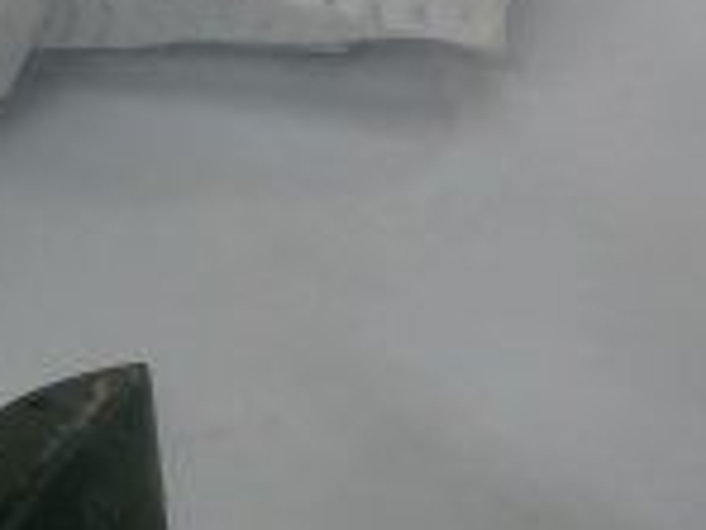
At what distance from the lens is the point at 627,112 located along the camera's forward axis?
16.0 cm

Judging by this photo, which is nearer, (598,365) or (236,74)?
(598,365)

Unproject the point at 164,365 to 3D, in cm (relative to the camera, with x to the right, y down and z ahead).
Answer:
(-2.6, 1.5, 15.4)

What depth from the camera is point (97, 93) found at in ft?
0.63

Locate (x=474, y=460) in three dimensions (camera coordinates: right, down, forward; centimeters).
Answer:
(1.6, 2.5, 13.3)

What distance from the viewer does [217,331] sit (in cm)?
15.4

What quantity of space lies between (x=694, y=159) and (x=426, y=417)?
56 mm

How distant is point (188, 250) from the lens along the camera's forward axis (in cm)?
16.5

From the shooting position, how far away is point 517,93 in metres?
0.17

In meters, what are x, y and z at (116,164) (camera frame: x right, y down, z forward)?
(-0.037, -0.016, 0.179)

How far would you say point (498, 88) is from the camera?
169 mm

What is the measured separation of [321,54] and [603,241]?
2.47 inches

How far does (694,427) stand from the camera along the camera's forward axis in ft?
0.42

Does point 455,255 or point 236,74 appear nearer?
point 455,255

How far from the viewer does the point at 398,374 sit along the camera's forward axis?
0.14 meters

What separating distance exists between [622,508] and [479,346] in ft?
0.10

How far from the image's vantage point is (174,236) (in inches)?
6.59

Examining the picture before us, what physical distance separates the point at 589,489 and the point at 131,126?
101 mm

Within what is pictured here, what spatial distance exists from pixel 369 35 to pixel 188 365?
6.1 cm
